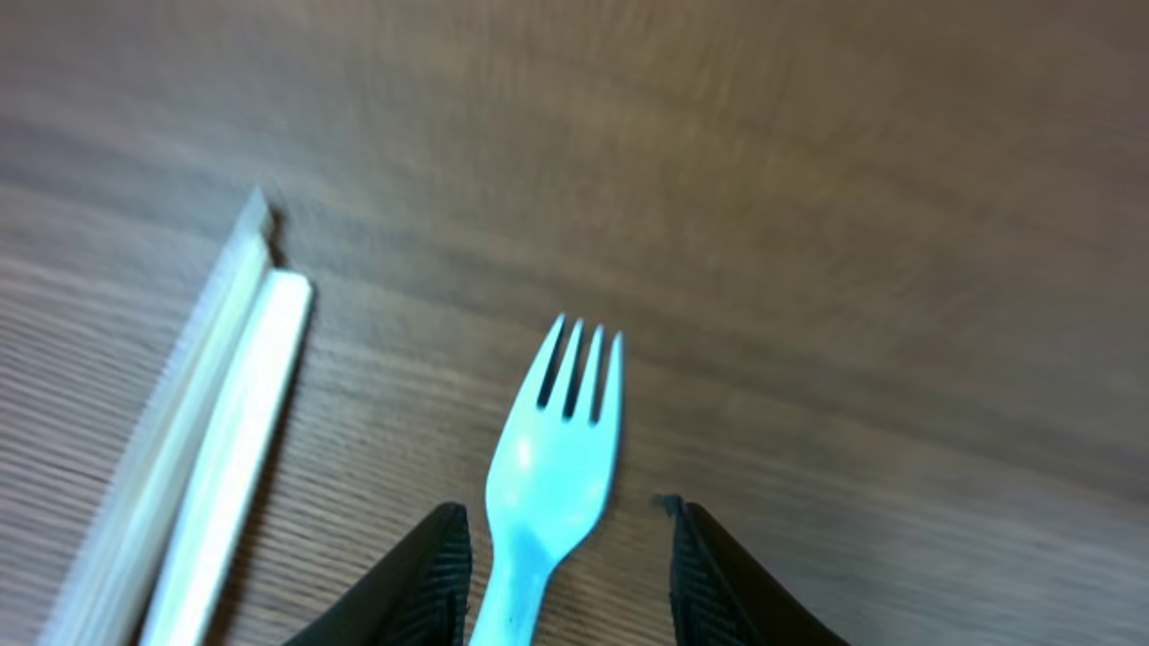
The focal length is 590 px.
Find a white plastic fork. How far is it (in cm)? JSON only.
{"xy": [552, 465], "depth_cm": 13.4}
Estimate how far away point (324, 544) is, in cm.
12.6
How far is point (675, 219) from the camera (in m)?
0.151
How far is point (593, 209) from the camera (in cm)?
14.8
